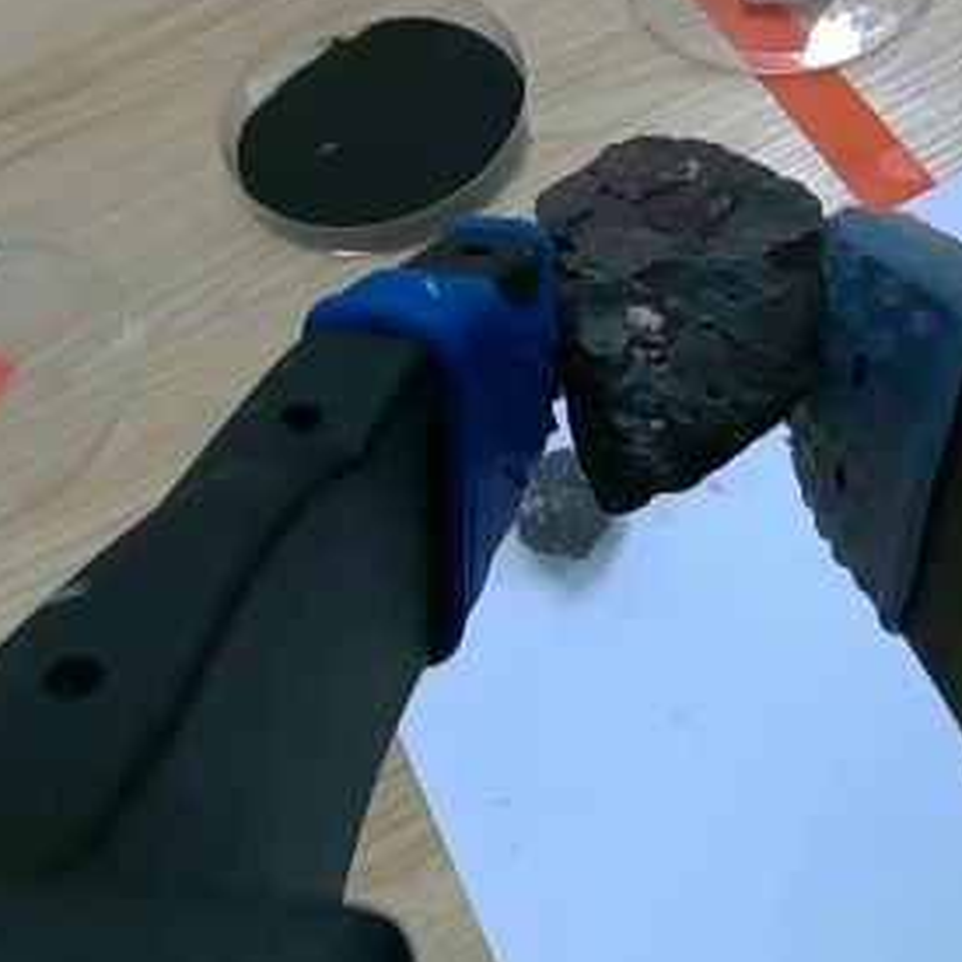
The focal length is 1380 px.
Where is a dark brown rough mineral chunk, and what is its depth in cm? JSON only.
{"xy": [690, 323], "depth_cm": 12.5}
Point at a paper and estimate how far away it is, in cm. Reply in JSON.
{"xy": [722, 823], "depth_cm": 27.6}
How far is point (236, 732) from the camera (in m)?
0.08
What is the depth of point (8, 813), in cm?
6.5
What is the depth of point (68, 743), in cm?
6.9
